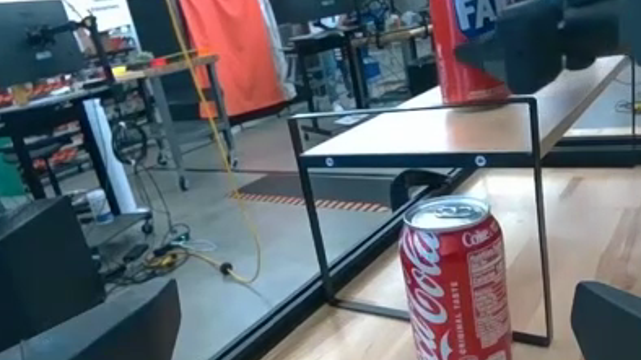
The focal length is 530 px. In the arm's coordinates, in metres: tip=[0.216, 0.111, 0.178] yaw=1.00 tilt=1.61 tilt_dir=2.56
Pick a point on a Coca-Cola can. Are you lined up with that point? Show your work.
Coca-Cola can: pixel (459, 295)
Spot straight below the gripper: below the image
Offset right in the image ≈ 0.047 m
Offset up in the image ≈ 0.187 m
Image right, in the arm's axes = (cos(yaw), sin(yaw)) = (cos(1.00), sin(1.00)) = (0.540, 0.841)
Image up, in the arm's axes = (-sin(yaw), cos(yaw)) = (-0.841, 0.540)
Move = offset right * image right + offset up * image up = 0.047 * (0.540, 0.841) + 0.187 * (-0.841, 0.540) = (-0.132, 0.141) m
Goal = tip + move = (0.216, 0.111) + (-0.132, 0.141) = (0.084, 0.252) m
Length of the move = sqrt((-0.132)^2 + 0.141^2) = 0.193 m
Lined up (within 0.02 m)? 0.193 >= 0.02, so no
